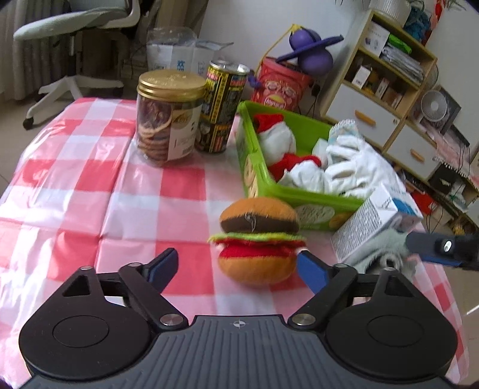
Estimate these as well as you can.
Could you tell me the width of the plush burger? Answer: In reality, the plush burger is 0.067 metres wide.
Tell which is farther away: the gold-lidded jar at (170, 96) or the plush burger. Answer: Between the gold-lidded jar at (170, 96) and the plush burger, the more distant from the lens is the gold-lidded jar.
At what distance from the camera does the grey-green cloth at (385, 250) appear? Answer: From where the picture was taken, the grey-green cloth at (385, 250) is about 0.175 metres away.
